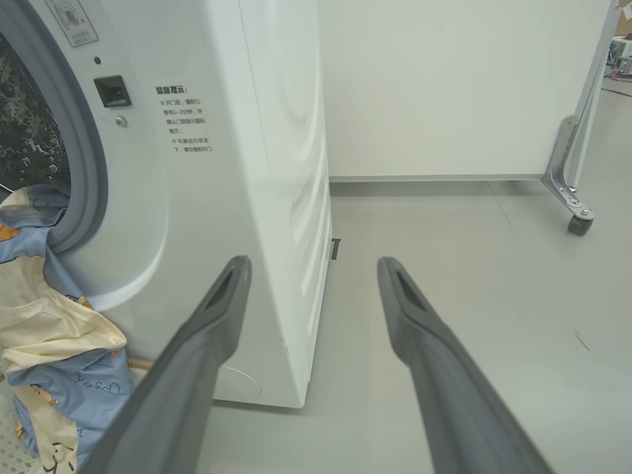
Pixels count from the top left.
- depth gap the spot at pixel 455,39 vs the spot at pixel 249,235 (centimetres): 52.6
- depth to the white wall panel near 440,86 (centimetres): 86.7
